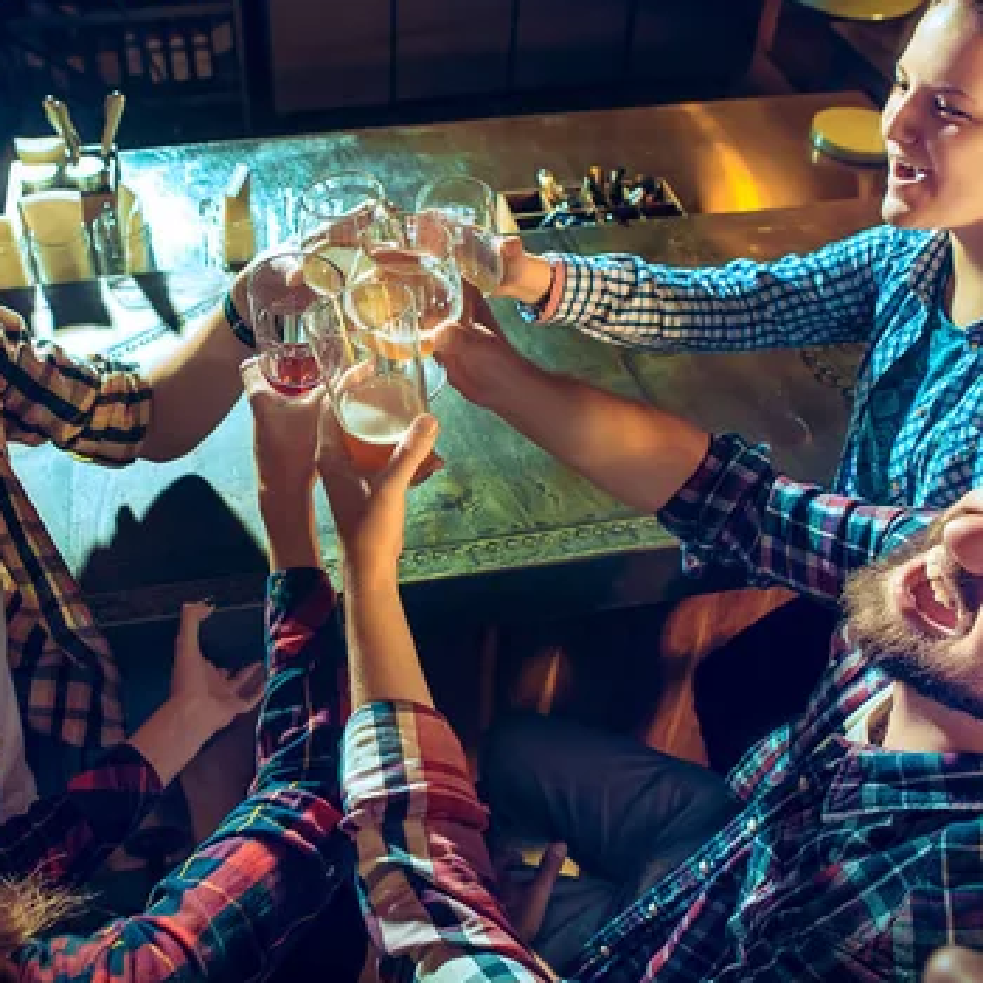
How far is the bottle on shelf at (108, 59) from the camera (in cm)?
569.1
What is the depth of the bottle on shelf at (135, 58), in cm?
573.4
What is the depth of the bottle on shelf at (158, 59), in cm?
567.6
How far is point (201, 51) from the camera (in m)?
5.707
